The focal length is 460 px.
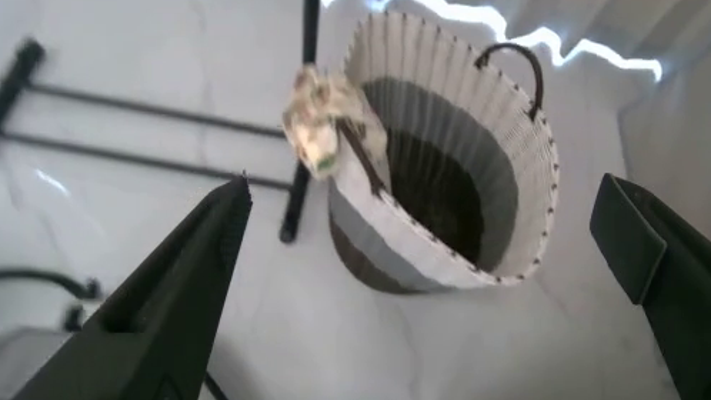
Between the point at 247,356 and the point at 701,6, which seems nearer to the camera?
the point at 247,356

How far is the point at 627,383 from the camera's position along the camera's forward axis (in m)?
1.034

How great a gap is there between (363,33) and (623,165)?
0.960 m

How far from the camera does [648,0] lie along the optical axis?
1.317 m

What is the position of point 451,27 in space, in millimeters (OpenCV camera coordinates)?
(309, -550, 1461)

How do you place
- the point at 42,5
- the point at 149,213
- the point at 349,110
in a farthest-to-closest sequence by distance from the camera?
the point at 42,5 → the point at 149,213 → the point at 349,110

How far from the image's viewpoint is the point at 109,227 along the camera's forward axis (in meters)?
1.047

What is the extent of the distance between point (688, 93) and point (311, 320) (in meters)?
1.160

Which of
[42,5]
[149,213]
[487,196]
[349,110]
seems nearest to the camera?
[349,110]

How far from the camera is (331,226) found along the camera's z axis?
106.2cm

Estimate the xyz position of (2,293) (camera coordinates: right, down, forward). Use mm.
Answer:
(-703, 187, 963)

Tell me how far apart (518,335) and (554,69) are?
2.839 ft

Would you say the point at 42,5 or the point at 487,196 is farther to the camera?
the point at 42,5

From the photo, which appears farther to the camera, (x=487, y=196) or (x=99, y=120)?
(x=99, y=120)

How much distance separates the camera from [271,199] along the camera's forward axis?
44.24 inches

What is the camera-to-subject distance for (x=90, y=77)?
3.948ft

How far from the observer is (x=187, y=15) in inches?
52.34

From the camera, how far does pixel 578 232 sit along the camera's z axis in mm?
1199

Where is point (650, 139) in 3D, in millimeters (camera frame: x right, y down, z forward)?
(850, -175, 1270)

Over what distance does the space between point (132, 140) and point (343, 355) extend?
2.328ft

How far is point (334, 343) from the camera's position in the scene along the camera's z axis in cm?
100.2

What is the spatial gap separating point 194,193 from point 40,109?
0.431 m

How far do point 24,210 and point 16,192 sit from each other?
0.051m
